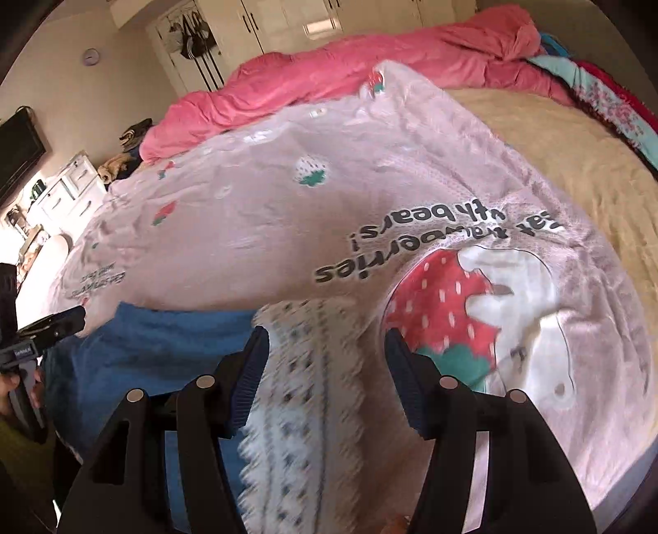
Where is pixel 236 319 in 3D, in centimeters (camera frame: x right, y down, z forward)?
(-7.3, 3.9, 19.1)

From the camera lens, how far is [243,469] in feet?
0.367

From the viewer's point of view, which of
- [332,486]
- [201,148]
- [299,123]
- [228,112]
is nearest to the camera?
[332,486]

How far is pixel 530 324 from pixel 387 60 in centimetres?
47.9

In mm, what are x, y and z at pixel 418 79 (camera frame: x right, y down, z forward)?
(147, -309, 300)

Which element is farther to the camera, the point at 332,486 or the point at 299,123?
the point at 299,123

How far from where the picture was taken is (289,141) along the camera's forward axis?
1.333ft

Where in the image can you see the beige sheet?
[555,136]

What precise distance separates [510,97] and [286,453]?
808 mm

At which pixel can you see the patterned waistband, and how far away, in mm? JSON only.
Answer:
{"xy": [313, 390], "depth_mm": 122}

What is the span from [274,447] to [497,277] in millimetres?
188

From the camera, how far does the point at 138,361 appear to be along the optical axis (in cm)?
18.6

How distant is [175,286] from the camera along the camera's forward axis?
262 millimetres

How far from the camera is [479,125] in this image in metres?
0.243

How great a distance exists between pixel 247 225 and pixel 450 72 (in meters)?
0.674

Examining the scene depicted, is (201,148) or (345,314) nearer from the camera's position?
(345,314)

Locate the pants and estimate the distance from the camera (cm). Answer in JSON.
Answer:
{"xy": [165, 345], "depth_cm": 19.4}

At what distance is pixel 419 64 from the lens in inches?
19.35

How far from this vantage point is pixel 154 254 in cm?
32.0

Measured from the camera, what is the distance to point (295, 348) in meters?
0.137
